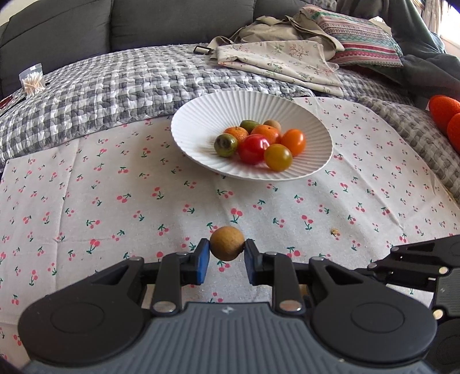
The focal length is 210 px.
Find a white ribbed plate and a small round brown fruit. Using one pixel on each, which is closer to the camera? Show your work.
White ribbed plate: pixel (203, 118), depth ≈ 29.5 cm
Small round brown fruit: pixel (227, 239), depth ≈ 14.7 cm
Depths: 14.7 < 29.5
Closer: small round brown fruit
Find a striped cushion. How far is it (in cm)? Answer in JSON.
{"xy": [366, 43], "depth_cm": 45.0}
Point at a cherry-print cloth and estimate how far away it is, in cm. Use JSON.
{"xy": [93, 201], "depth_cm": 21.7}
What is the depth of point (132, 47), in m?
0.603
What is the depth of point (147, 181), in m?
0.242
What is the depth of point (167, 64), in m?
0.389
